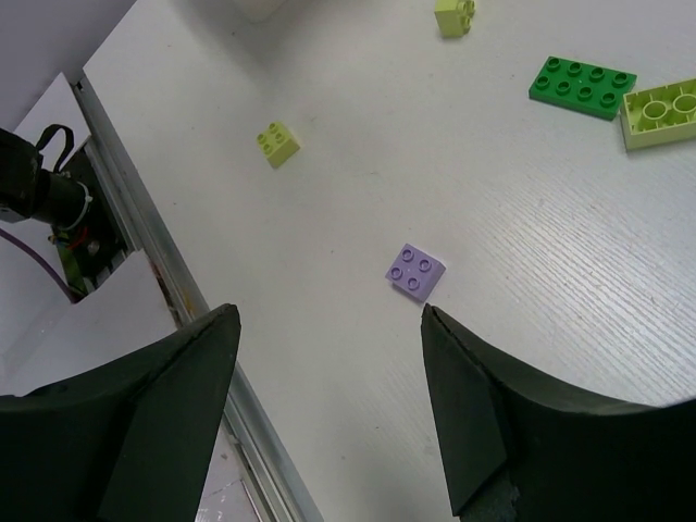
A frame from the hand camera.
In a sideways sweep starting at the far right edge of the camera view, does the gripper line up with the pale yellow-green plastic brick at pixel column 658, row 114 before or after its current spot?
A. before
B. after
A.
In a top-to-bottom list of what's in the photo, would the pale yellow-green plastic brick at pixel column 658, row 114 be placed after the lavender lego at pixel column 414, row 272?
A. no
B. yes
A.
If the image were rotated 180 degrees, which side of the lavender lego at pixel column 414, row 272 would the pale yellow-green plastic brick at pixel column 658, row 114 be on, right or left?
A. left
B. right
A.
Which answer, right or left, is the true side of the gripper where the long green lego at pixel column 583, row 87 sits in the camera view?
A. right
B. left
A.
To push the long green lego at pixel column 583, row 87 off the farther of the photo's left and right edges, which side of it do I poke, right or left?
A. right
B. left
A.
